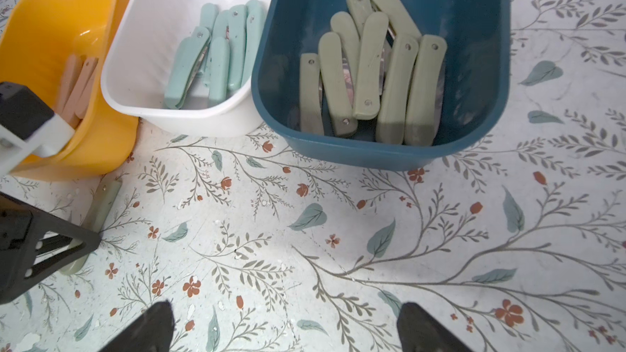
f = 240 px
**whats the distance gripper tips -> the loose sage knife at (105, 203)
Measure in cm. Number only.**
26.3

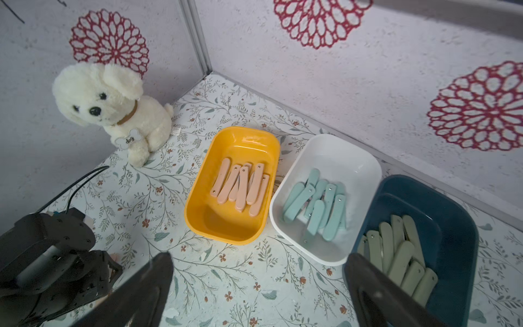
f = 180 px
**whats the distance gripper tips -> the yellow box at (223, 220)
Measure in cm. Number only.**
33.5

